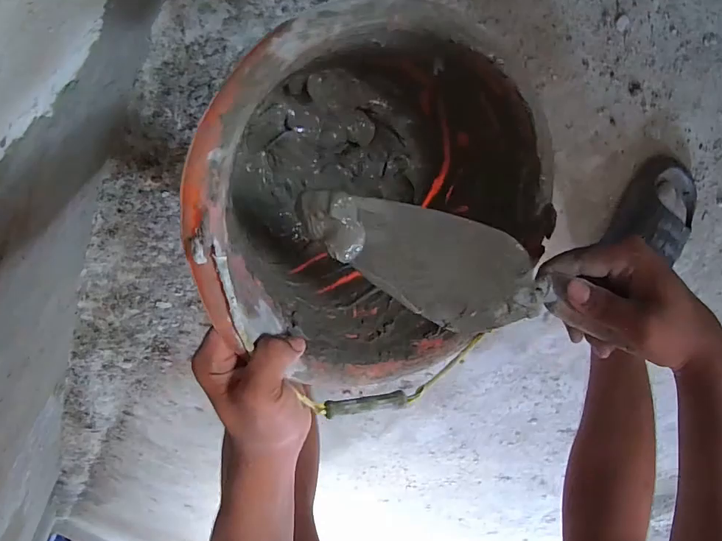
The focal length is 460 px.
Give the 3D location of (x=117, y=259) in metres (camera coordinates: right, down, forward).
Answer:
(-0.441, -0.028, 0.746)

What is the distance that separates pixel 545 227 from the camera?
0.359 metres

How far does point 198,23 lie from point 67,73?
0.191 metres

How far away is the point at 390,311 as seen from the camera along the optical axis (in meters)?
0.421

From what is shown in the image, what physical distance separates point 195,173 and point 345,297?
218 millimetres

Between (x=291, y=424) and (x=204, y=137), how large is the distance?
0.682 feet

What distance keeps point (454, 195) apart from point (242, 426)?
29.0 centimetres

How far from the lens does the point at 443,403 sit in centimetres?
100.7

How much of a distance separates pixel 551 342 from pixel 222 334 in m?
0.714

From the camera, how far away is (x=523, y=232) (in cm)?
37.5

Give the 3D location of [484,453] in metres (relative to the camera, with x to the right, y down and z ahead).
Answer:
(0.351, 0.480, 1.130)

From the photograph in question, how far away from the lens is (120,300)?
2.732 ft

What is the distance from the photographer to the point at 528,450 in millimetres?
1092

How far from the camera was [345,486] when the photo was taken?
140.6 cm

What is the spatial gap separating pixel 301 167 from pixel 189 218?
0.207 metres

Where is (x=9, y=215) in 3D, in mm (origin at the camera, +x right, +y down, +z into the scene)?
(-321, -62, 328)

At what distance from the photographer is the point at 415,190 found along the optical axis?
473mm

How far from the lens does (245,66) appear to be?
241 mm
